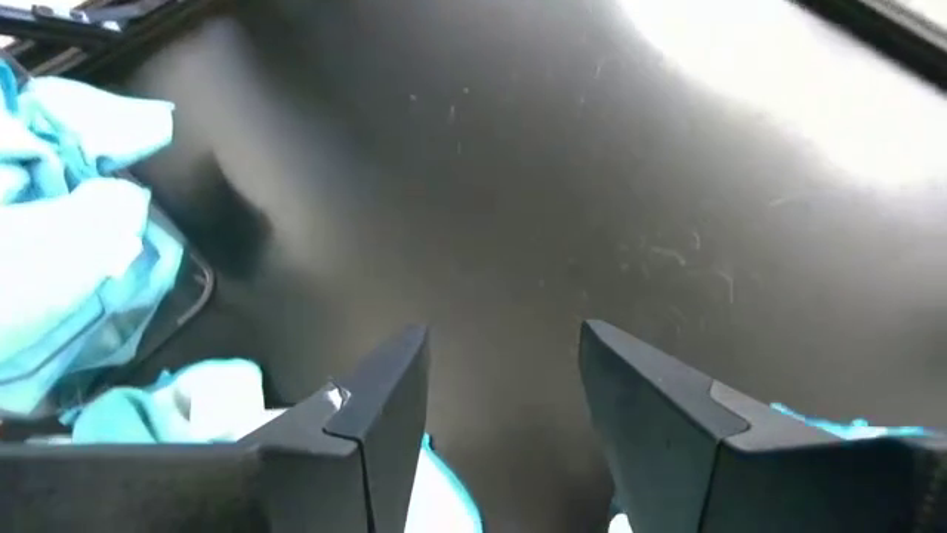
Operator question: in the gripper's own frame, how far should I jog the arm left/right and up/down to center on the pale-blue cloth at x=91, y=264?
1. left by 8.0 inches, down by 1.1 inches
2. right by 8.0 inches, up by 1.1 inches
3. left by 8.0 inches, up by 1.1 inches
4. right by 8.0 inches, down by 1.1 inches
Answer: 1
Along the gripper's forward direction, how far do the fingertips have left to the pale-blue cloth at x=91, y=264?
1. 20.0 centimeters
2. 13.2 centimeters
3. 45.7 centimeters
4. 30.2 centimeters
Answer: 2
